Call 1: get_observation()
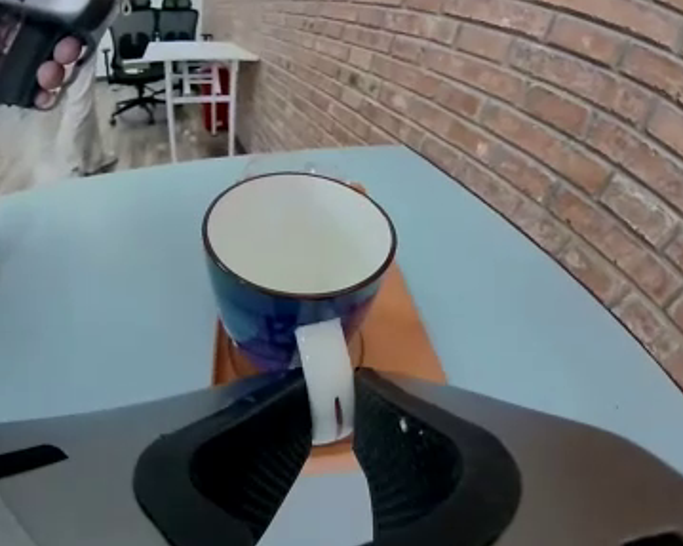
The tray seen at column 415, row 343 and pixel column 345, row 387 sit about 4 inches from each other.
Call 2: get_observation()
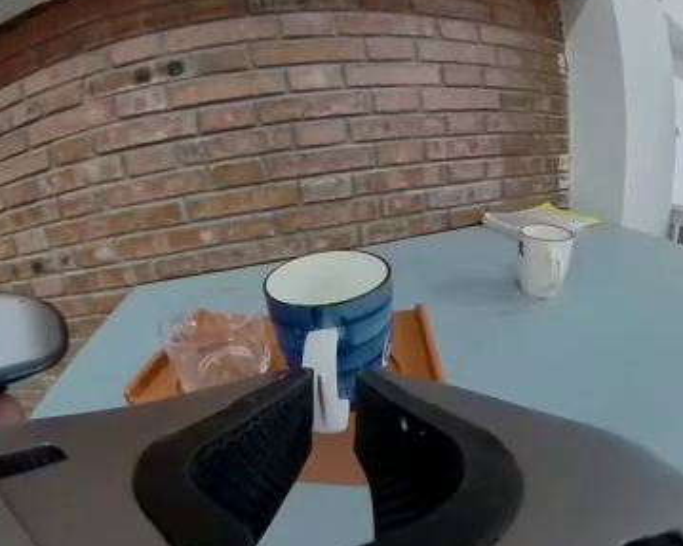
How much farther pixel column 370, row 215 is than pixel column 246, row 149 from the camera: 4 inches.
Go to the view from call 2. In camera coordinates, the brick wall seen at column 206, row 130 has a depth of 19 inches.
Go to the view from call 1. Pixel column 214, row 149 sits 78 inches from the camera.
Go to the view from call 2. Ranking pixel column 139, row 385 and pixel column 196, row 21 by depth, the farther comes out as pixel column 196, row 21.
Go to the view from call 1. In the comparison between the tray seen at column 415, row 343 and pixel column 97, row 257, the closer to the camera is the tray seen at column 415, row 343.
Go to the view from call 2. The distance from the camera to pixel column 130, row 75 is 16 inches.
